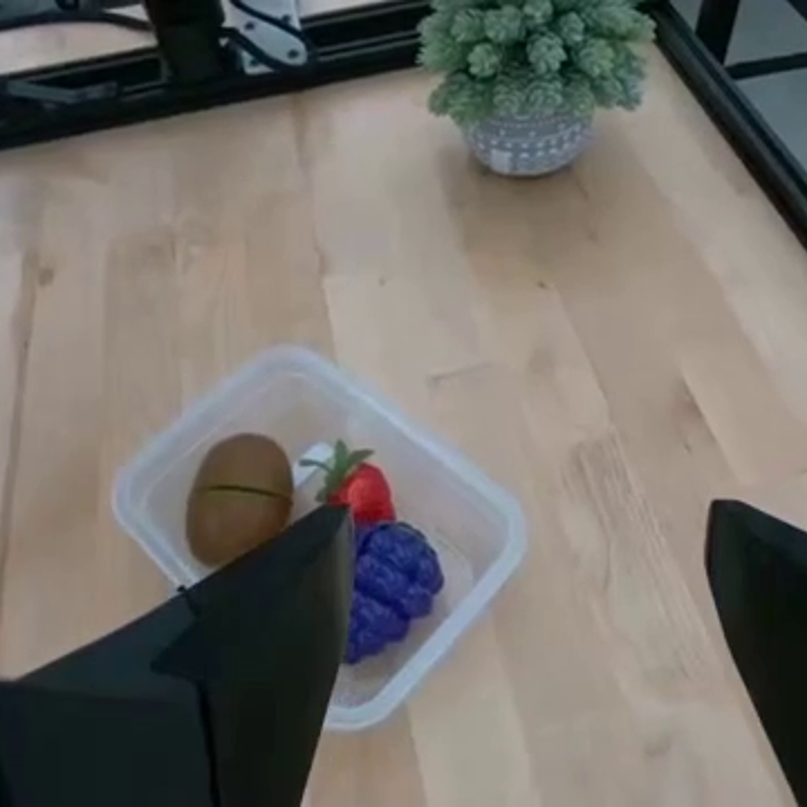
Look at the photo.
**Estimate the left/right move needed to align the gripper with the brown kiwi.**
10.9 cm to the left.

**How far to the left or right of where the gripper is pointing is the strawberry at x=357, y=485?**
5.9 cm to the left.

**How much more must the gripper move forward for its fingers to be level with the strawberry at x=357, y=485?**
21.9 cm.

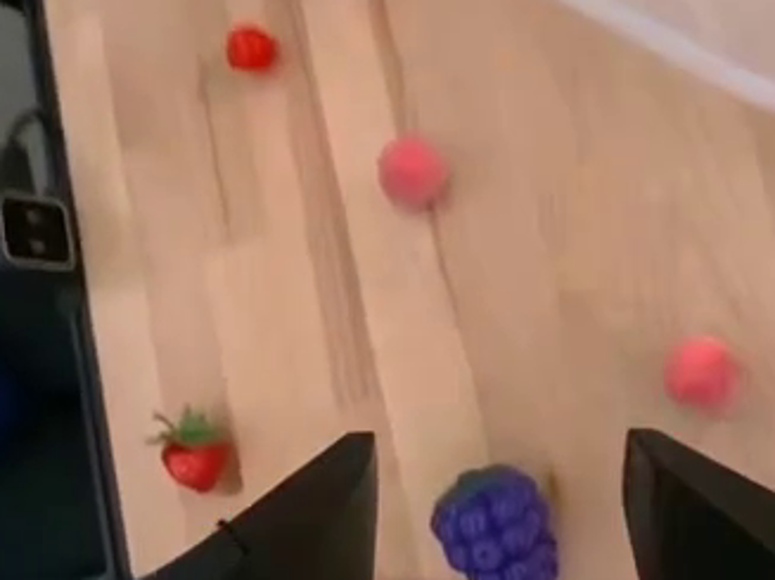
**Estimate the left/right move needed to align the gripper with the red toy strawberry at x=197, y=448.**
12.8 cm to the left.

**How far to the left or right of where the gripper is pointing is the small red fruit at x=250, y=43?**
10.1 cm to the left.

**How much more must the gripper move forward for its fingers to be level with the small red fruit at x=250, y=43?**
32.6 cm.

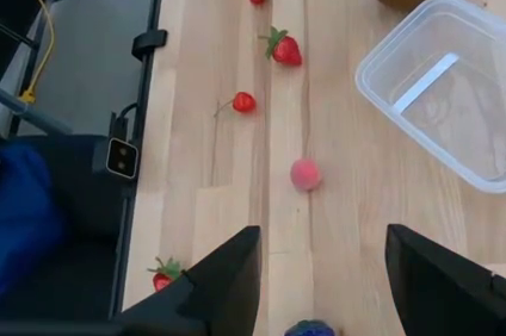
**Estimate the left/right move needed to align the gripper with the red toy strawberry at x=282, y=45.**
1.5 cm to the left.

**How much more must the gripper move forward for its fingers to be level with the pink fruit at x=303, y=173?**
26.6 cm.

